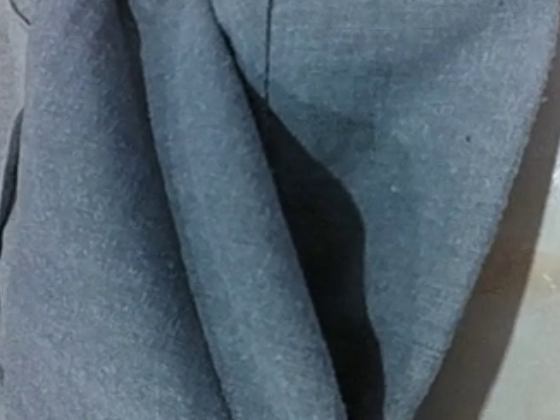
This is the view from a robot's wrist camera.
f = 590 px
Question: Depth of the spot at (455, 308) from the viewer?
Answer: around 10.2 cm

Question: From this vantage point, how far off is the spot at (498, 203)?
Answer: around 10.0 cm

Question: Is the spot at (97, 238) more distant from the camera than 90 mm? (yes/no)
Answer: yes

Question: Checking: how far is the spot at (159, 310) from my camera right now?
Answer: around 11.9 cm

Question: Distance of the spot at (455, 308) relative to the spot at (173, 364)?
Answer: around 5.7 cm

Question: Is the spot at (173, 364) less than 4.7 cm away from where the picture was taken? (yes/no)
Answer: no

